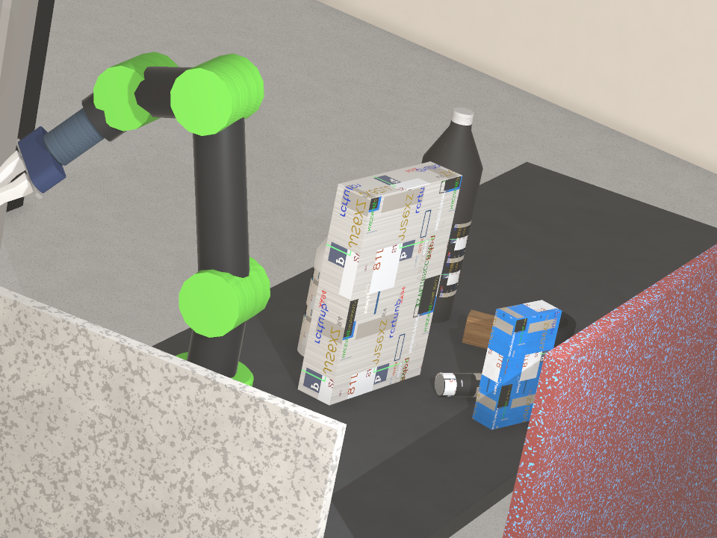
<question>I'm checking: the battery at 457,384 further than 7.6 m from the camera?
A: Yes
B: No</question>
<answer>B</answer>
<question>From the camera's point of view, which is nearer: the block at 478,329 or pixel 534,526?
A: pixel 534,526
B: the block at 478,329</question>
<answer>A</answer>
<question>Determine whether pixel 475,385 is positioned farther from the camera than pixel 471,84.
A: Yes
B: No</question>
<answer>B</answer>
